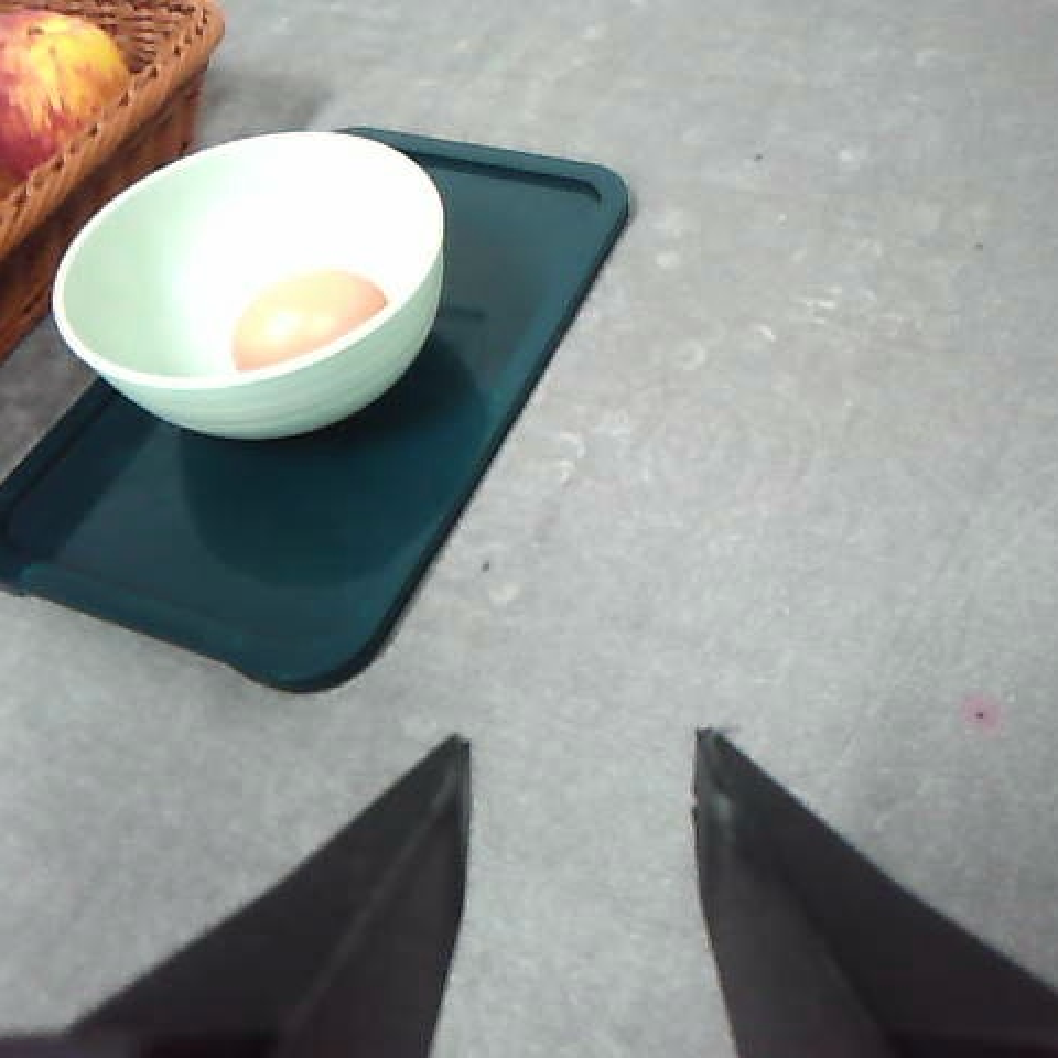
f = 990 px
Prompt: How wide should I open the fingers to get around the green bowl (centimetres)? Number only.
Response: 13

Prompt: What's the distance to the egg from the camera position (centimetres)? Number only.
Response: 34

